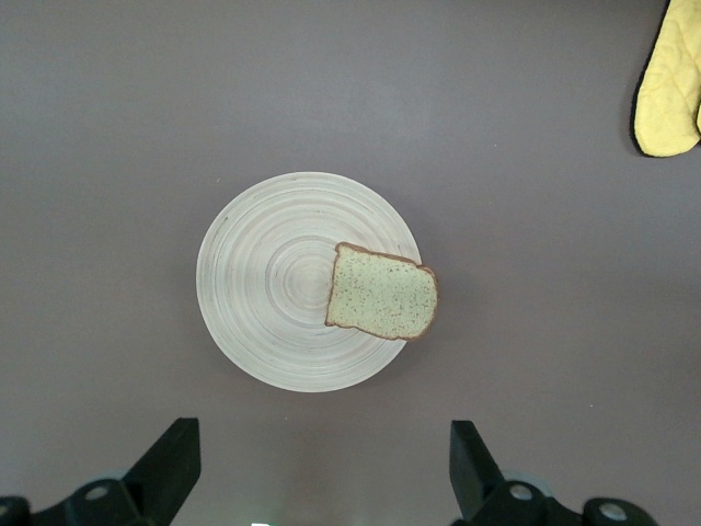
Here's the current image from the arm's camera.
**Question:** Find the left/right offset of the plate located at <266, 256> relative to the tips of the gripper. Use centimeters. Roughly is fine. Format: JSON Use signs: + is right.
**Answer:** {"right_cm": -11}

**Question:** In the gripper frame, where vertically is the plate located at <266, 256> compared with the gripper's line of pointing (centimeters)? Roughly is fine. Format: JSON Count up as positive.
**Answer:** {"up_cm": 4}

**Question:** After a 80 cm push forward along its pointing axis, is the end effector still shy of the bread located at <383, 293>? Format: JSON
**Answer:** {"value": false}

**Question:** pointing line of jaws within 2 cm of the bread located at <383, 293>
Format: JSON
**Answer:** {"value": false}

